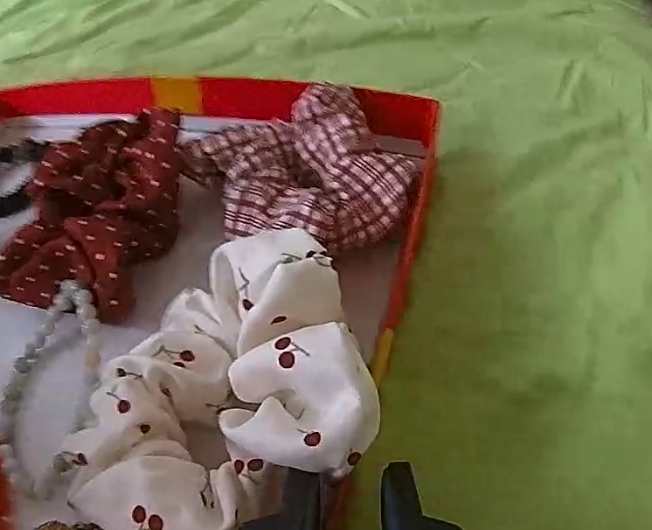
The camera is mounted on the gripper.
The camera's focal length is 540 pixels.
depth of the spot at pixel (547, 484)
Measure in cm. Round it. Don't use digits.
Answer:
thirteen centimetres
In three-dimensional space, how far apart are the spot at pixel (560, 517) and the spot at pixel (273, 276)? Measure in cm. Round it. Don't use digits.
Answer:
ten centimetres
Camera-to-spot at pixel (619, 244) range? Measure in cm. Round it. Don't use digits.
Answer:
eighteen centimetres
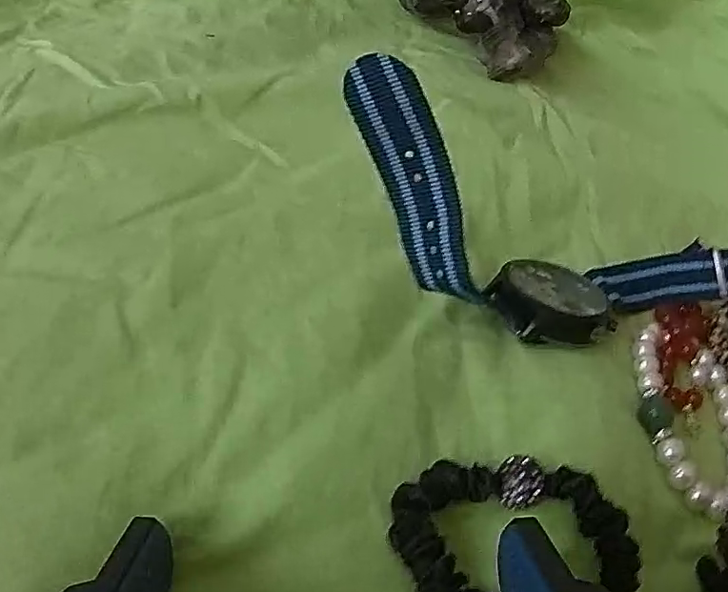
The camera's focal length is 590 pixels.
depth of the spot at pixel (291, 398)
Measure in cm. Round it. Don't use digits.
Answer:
fourteen centimetres
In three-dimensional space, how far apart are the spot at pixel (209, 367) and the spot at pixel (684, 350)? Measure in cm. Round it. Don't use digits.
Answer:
seventeen centimetres
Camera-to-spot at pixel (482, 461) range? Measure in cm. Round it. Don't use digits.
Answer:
fourteen centimetres
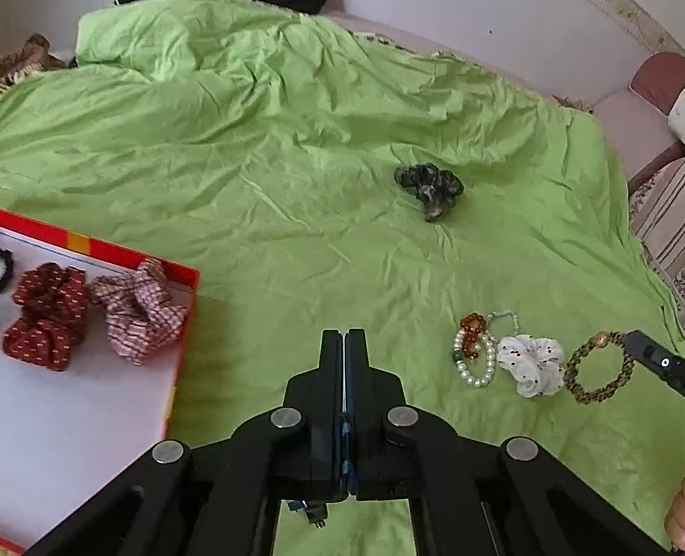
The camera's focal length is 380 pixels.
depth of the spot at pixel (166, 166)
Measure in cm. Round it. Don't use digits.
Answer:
forty-three centimetres
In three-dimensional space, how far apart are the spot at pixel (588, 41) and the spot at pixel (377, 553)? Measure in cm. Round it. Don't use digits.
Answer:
one hundred fourteen centimetres
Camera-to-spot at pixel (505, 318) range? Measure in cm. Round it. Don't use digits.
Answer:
forty-five centimetres
